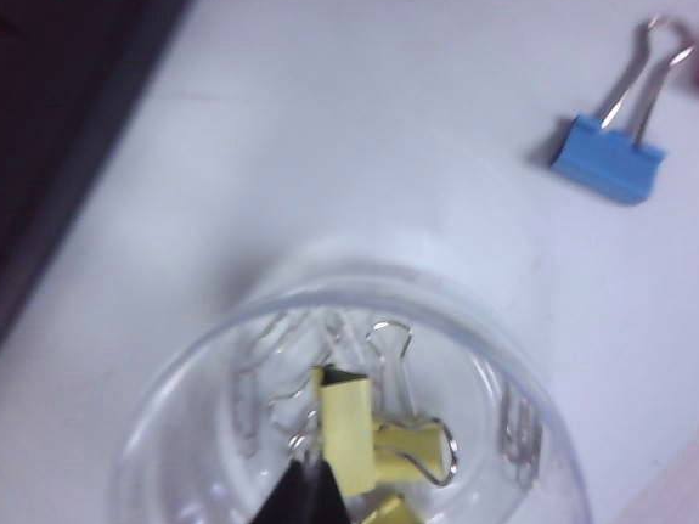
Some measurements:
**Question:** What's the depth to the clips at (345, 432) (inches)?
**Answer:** Somewhere near 5.8 in.

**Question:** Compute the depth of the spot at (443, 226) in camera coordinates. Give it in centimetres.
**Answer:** 16.3 cm.

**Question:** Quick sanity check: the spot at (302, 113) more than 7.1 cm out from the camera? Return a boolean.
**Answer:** True

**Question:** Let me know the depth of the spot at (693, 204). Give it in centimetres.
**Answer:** Close to 15.0 cm.

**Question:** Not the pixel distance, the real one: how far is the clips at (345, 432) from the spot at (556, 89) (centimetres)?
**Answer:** The distance is about 11.1 cm.

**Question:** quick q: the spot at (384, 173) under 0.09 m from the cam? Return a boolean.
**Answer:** False

